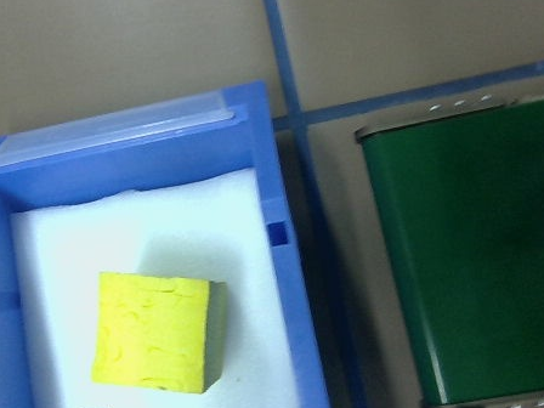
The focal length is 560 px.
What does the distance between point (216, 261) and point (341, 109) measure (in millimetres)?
131

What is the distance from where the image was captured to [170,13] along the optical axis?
398mm

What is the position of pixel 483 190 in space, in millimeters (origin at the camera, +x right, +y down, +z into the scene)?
(122, -8, 334)

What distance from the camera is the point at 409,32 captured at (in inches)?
14.93

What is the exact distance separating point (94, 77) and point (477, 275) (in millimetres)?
286

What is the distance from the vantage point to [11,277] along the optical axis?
1.116ft

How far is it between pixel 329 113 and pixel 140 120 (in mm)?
127

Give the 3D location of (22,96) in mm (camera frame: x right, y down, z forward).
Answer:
(-182, -79, 402)

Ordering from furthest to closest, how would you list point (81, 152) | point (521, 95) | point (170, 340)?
point (521, 95), point (81, 152), point (170, 340)

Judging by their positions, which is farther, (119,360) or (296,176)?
(296,176)

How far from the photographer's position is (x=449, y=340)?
1.063 feet

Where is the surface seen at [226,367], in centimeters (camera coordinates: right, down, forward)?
(-2.7, 9.7, 33.0)

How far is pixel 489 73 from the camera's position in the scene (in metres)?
0.370

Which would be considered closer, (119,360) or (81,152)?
(119,360)

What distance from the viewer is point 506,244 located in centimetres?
32.7

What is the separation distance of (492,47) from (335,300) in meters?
0.190

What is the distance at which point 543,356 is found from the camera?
0.316m

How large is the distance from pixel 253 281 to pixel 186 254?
4.4 centimetres

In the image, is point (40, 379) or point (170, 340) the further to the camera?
point (40, 379)

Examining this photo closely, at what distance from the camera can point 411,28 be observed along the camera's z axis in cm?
38.0

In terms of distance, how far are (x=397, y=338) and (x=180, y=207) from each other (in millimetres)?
158

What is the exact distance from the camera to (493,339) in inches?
12.64

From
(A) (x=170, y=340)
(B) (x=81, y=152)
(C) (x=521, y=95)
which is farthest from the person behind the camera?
(C) (x=521, y=95)
